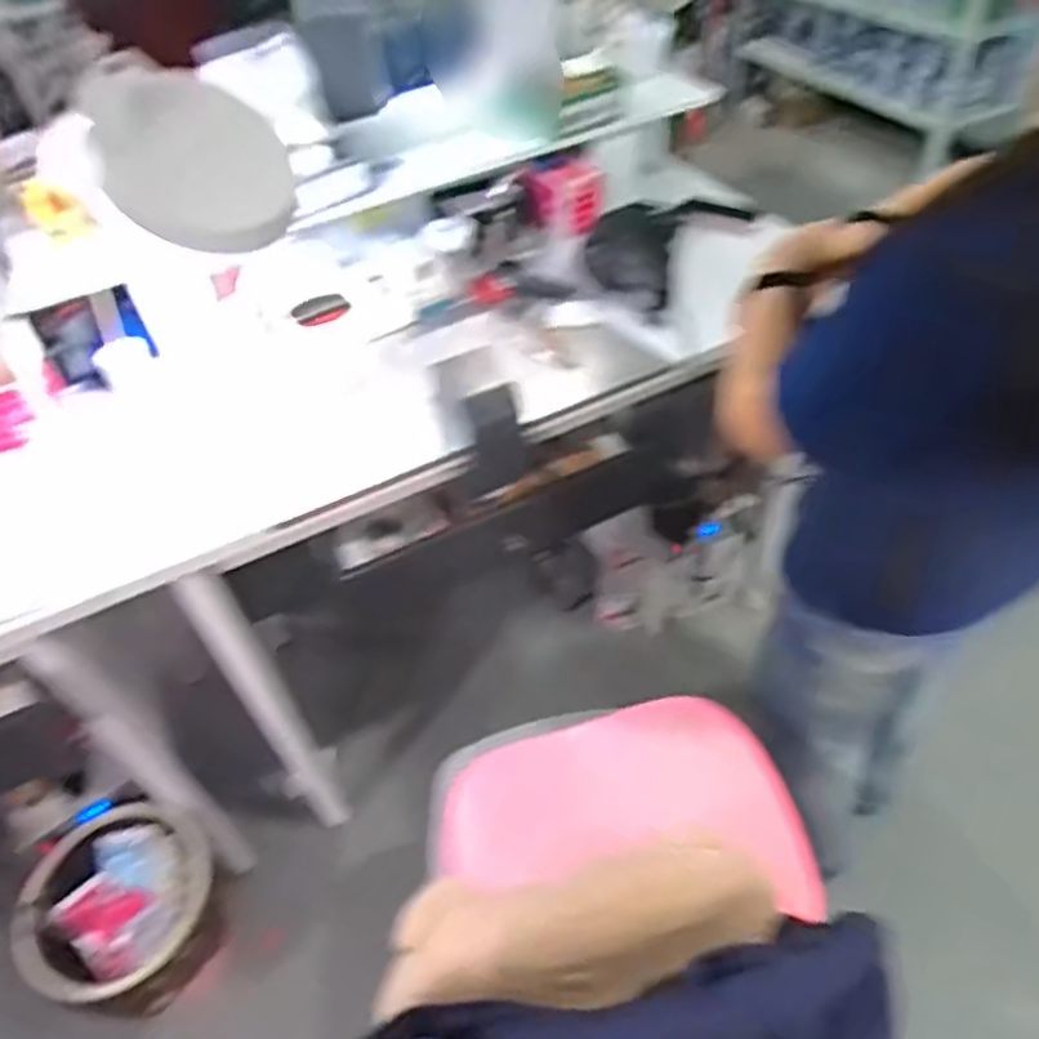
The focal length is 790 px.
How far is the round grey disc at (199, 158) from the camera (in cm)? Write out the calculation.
Edge pixels: (89, 144), (284, 145)
Real size ≈ 21.4 cm
Apparent size = sqrt((284 - 89)^2 + (145 - 144)^2) = 195 px
Distance from the camera = focal length * real size / apparent size = 790 * 21.4 / 195 = 86.7 cm
